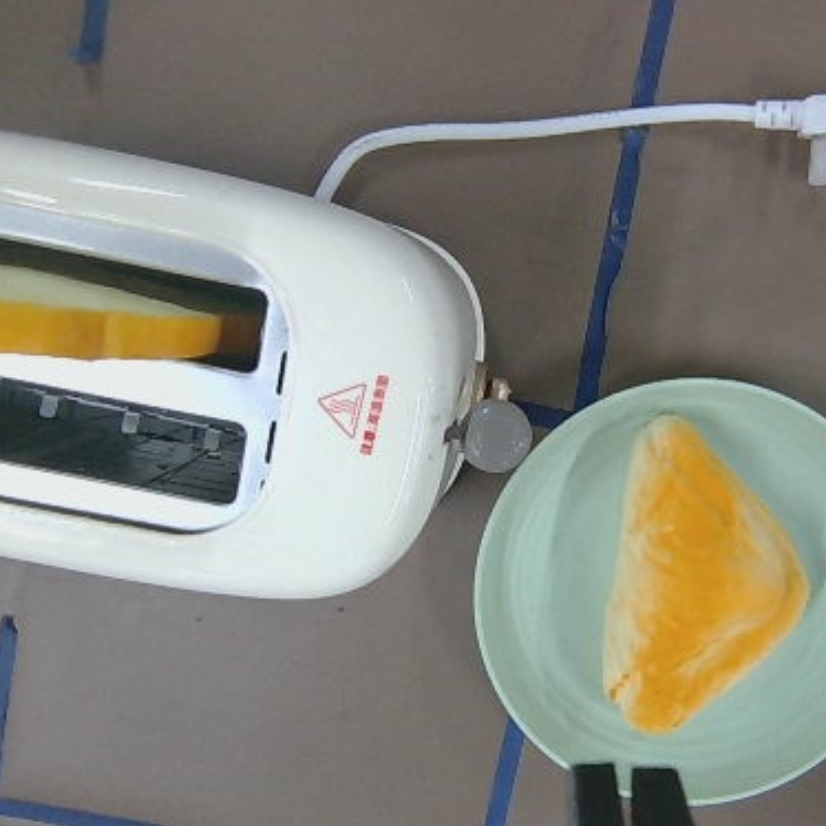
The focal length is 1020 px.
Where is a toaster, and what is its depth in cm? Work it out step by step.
Location: (279, 469)
Edge pixels: (101, 572), (178, 166)
Size in pixels = √((178 − 101)² + (572 − 166)²) = 413 px
Actual size ≈ 12.9 cm
Depth = focal length × actual size ÷ size in pixels = 1020 × 12.9 ÷ 413 = 31.9 cm
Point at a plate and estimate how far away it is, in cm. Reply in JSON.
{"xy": [553, 526], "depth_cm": 47.9}
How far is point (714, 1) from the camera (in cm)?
45.4
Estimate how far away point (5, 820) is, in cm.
50.2
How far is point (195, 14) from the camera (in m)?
0.45
